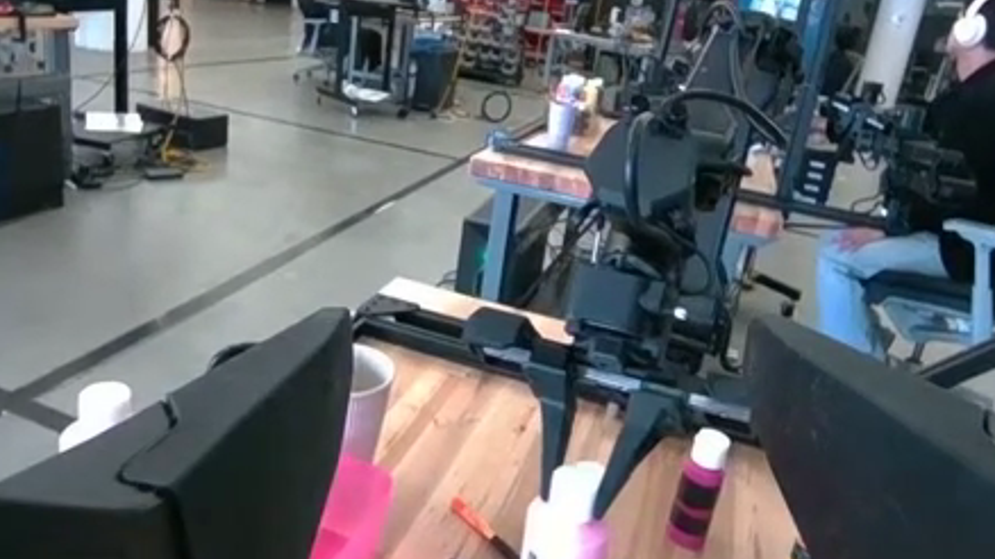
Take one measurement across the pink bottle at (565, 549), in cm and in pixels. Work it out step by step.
Physical span ≈ 4.9 cm
Edge pixels: (523, 542), (606, 556)
Span in the image = √((606 - 523)² + (556 - 542)²) = 84 px
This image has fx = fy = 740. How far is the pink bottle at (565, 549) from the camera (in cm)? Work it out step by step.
Distance from the camera = focal length × physical span / span in the image = 740 × 4.9 / 84 = 43.2 cm
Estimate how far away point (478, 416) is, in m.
0.767
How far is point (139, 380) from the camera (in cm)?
229.7
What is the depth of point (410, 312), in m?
0.942
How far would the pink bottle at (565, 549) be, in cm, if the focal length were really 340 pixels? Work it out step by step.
Distance from the camera = focal length × physical span / span in the image = 340 × 4.9 / 84 = 19.8 cm
